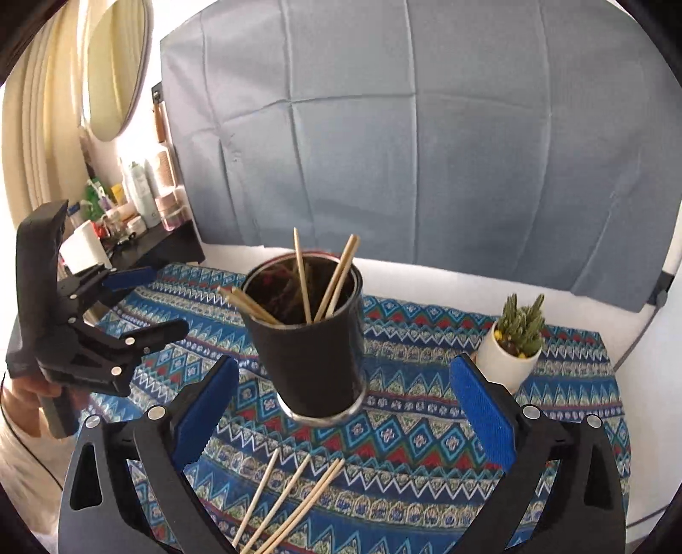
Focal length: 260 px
**Depth to the dark shelf at <162, 242>, please.
a. 20.0 cm
b. 11.7 cm
c. 57.7 cm
d. 33.9 cm**
c

**Estimate the distance between the camera and the grey backdrop at <427, 148>.
a. 21.8 cm
b. 35.3 cm**
b

**What's the depth to the white pot at <518, 337>?
a. 23.7 cm
b. 40.0 cm**
a

**Depth estimate for the spot at <157, 330>, please.
a. 14.7 cm
b. 24.3 cm
c. 40.3 cm**
a

**Judging from the image, how far is the grey backdrop at <427, 148> from the white pot at <518, 337>?
a. 114.0 cm
b. 29.5 cm
c. 58.0 cm**
b

**Please report the distance between the lens and the spot at <547, 400>.
a. 11.5 cm
b. 23.9 cm**
b

**Measure how far the spot at <547, 400> and the dark shelf at <162, 242> are from each other.
a. 41.6 cm
b. 86.1 cm**
b

**Please determine how far apart the spot at <238, 437> and the spot at <367, 82> are.
a. 24.7 cm
b. 52.0 cm**
b

